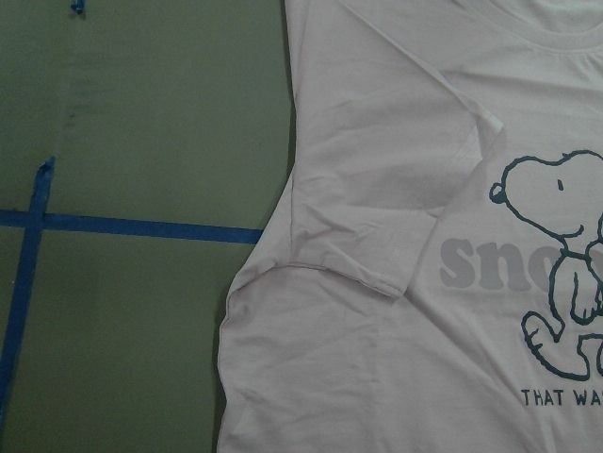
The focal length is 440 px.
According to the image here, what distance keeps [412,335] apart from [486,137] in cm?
16.3

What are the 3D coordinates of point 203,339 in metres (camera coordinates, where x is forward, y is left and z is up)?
(0.274, 0.061, -0.069)

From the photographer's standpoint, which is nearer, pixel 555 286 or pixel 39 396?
pixel 39 396

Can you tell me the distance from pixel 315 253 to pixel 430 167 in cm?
11.0

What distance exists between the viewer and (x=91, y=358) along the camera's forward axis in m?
0.262

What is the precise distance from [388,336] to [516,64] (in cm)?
24.5

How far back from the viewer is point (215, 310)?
0.279 m

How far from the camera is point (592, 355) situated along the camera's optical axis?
30.8 centimetres

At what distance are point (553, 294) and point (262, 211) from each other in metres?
0.216

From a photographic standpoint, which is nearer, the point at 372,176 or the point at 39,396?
the point at 39,396

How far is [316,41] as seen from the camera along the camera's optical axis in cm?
33.1

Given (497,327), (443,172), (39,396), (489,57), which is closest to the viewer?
(39,396)

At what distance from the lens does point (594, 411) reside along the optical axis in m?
0.299

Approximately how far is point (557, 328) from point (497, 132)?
151mm

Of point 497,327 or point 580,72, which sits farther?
point 580,72

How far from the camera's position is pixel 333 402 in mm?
274

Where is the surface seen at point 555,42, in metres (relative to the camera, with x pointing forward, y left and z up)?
(0.366, -0.213, 0.156)

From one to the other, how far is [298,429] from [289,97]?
0.224m

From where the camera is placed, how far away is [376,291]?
0.295 meters

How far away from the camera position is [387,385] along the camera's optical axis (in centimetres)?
28.3

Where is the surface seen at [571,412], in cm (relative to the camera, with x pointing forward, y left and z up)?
(29.7, -18.3, -12.5)

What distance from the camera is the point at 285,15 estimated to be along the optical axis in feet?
1.090

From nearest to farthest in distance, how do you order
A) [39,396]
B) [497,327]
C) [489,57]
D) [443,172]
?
[39,396], [497,327], [443,172], [489,57]
